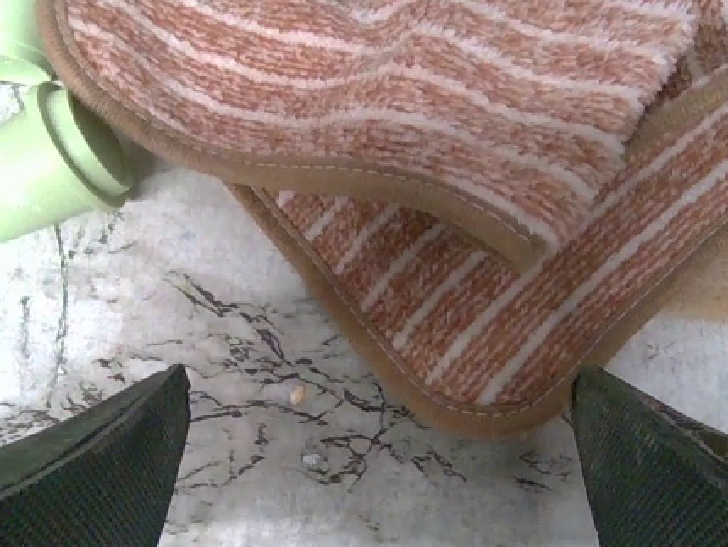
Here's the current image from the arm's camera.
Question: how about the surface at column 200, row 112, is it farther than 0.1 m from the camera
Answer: yep

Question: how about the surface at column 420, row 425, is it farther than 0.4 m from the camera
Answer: nope

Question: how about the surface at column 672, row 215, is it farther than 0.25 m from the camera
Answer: nope

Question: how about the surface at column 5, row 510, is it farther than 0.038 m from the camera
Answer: yep

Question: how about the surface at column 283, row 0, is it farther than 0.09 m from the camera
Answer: yep

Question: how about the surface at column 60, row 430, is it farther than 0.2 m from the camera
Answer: nope

